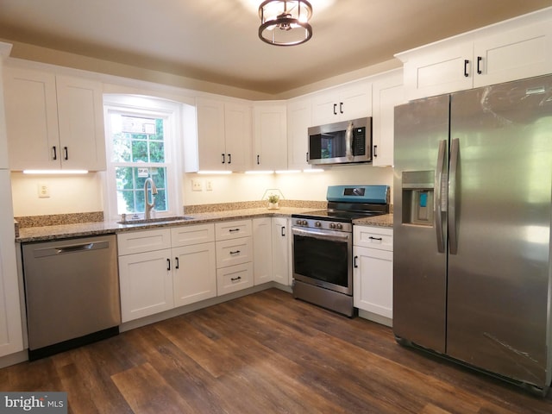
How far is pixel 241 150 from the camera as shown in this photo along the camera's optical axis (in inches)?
154

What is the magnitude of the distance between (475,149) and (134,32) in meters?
2.65

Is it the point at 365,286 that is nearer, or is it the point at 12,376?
the point at 12,376

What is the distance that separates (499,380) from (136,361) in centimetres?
245

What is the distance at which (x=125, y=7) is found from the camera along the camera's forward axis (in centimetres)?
219

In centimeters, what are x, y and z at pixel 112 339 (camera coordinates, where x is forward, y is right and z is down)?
(269, -137, 111)

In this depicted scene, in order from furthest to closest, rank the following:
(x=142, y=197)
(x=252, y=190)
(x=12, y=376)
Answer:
(x=252, y=190), (x=142, y=197), (x=12, y=376)

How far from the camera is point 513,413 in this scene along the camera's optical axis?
5.73 feet

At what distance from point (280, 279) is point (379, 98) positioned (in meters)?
2.19

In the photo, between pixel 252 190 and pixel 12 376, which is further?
pixel 252 190

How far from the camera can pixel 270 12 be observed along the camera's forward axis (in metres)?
2.10

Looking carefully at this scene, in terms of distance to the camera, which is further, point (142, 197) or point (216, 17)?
point (142, 197)

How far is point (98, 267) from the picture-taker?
8.55ft

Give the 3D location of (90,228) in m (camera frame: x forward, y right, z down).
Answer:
(2.65, -1.53, 0.18)

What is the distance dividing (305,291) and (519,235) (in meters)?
2.00

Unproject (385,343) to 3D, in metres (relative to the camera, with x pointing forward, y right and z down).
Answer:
(2.52, 0.86, 1.07)

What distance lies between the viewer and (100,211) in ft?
10.3

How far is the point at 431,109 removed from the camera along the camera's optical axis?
221cm

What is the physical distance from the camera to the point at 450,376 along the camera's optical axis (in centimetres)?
210

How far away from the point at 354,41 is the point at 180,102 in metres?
1.85

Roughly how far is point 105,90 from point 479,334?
3.55 metres

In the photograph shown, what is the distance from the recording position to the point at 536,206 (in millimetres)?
1810

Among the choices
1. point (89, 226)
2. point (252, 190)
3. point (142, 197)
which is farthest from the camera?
point (252, 190)
